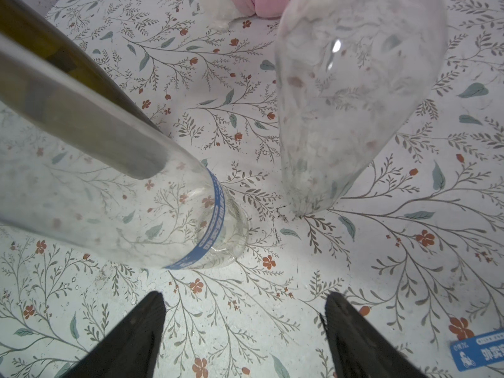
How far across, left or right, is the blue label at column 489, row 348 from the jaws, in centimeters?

right: 21.6 cm

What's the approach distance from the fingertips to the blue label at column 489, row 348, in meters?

around 0.046 m

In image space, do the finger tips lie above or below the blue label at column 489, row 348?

above

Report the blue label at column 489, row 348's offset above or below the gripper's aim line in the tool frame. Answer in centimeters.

down: 11.7 cm

